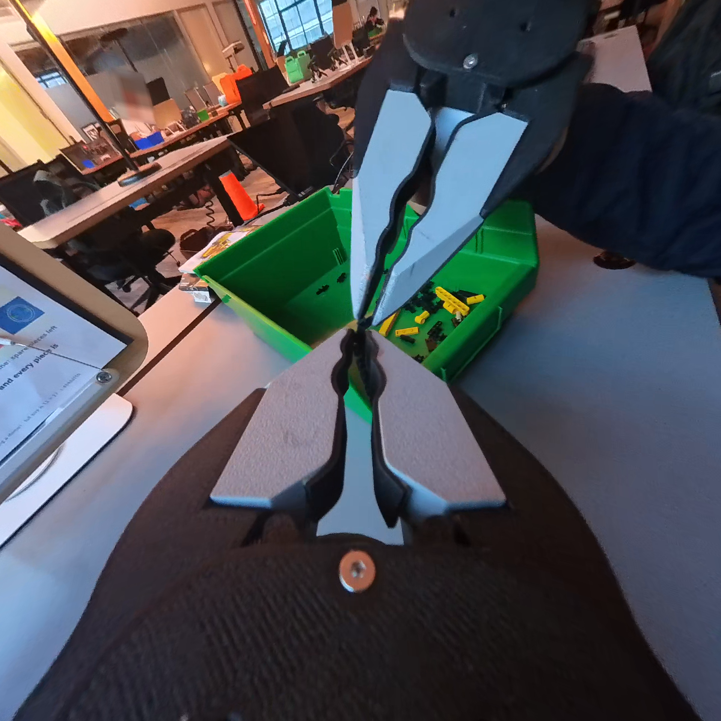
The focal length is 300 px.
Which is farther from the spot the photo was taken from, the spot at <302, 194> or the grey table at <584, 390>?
The spot at <302, 194>, it's more distant.
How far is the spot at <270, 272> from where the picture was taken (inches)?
Somewhere near 15.9 inches.
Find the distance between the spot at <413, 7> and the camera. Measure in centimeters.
13.1 centimeters from the camera.
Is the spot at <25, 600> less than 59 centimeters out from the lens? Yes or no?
Yes
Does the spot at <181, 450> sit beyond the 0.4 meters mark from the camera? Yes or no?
No
